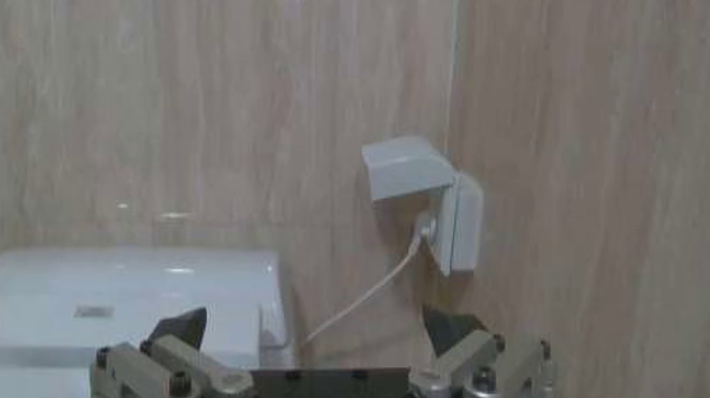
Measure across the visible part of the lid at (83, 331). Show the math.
Actual size ≈ 7.4 cm
Edge pixels: (83, 365), (84, 298)
Size in pixels = √((84 - 83)² + (365 - 298)²) = 67 px
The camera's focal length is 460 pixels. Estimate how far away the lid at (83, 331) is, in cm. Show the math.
Depth = focal length · actual size / size in pixels = 460 · 7.4 / 67 = 50.8 cm
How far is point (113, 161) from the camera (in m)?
0.741
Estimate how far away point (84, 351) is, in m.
0.480
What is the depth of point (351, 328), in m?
0.799
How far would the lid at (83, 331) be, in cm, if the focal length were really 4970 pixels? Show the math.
Depth = focal length · actual size / size in pixels = 4970 · 7.4 / 67 = 548.9 cm
